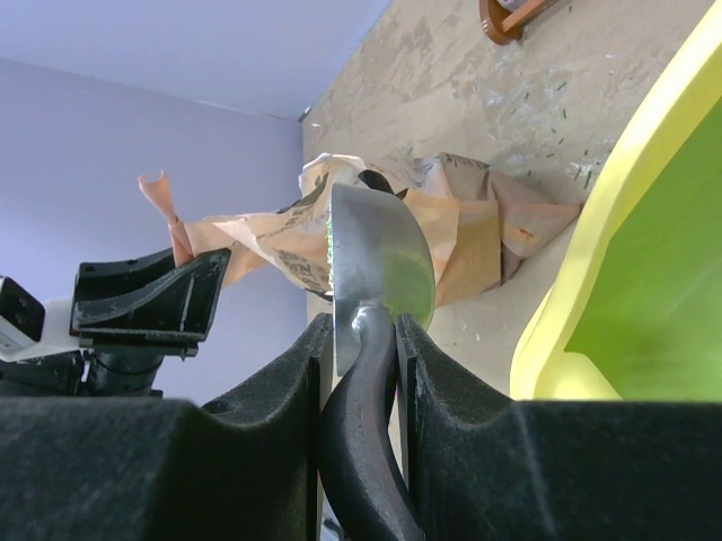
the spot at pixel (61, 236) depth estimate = 735 millimeters
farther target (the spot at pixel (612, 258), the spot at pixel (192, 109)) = the spot at pixel (192, 109)
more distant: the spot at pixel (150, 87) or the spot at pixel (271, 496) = the spot at pixel (150, 87)
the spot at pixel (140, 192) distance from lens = 803 millimeters
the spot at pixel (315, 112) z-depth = 868 millimeters
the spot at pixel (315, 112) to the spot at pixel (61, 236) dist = 502 millimeters
